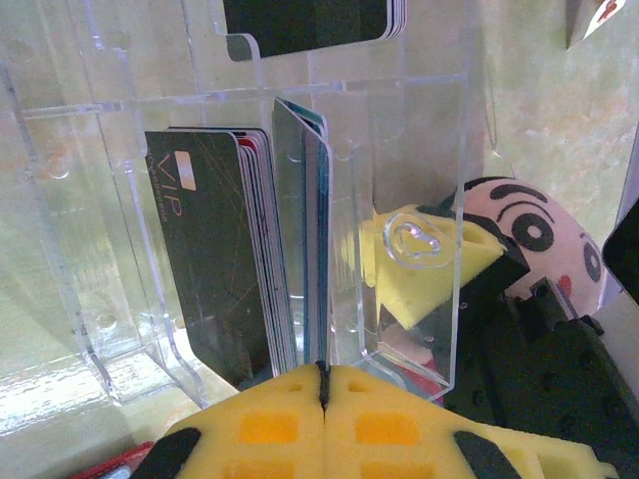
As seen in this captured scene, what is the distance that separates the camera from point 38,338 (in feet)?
0.486

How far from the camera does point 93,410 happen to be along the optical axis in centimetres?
16.7

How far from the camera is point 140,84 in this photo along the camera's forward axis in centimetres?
14.6

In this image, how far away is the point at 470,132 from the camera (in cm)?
26.0

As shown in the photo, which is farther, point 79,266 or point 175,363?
point 175,363

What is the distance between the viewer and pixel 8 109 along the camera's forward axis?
0.416 feet

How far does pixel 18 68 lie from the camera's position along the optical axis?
0.126 meters

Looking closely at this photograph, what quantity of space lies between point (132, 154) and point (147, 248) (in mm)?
38

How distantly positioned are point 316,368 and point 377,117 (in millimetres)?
158

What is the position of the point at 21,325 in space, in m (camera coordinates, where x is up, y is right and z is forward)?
(-0.031, -0.107, 0.144)

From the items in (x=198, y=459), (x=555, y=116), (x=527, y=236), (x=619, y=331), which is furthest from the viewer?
(x=555, y=116)

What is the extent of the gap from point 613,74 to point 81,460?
0.476 meters

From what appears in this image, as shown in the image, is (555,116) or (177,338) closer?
(177,338)

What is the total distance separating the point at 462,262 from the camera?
16.0 centimetres

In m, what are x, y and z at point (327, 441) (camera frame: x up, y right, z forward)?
(-0.031, 0.001, 0.061)

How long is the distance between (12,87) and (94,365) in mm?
106

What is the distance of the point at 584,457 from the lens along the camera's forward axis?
3.65 inches

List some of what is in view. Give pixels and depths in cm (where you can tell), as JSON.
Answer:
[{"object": "black VIP card", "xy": [203, 258], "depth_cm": 13.5}, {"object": "thin teal credit card", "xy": [313, 239]}, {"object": "clear slotted stand", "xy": [403, 127]}]
